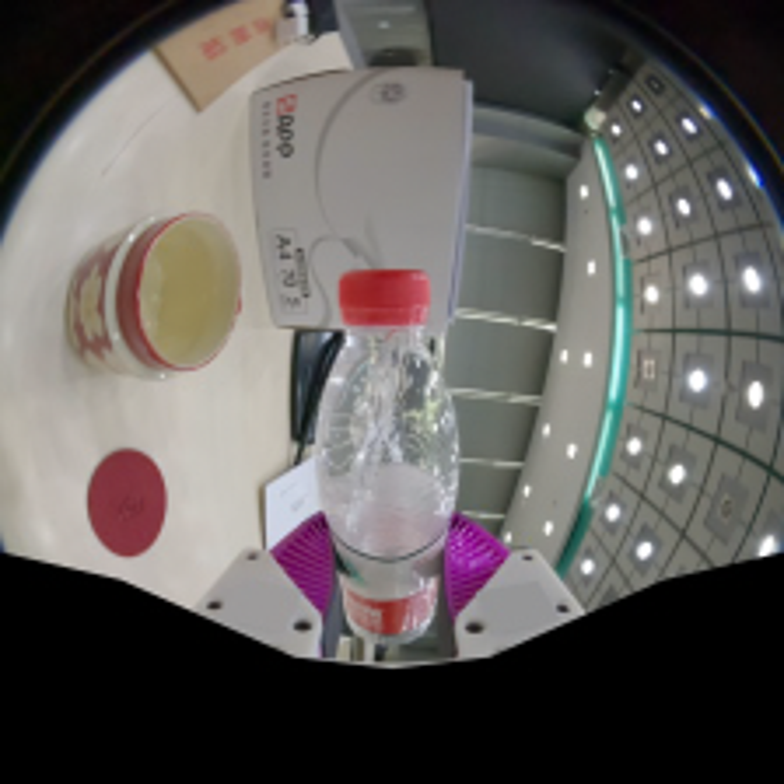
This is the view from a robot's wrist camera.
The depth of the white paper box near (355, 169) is 9.0 inches.
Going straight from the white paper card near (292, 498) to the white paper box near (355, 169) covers 18.1 inches.
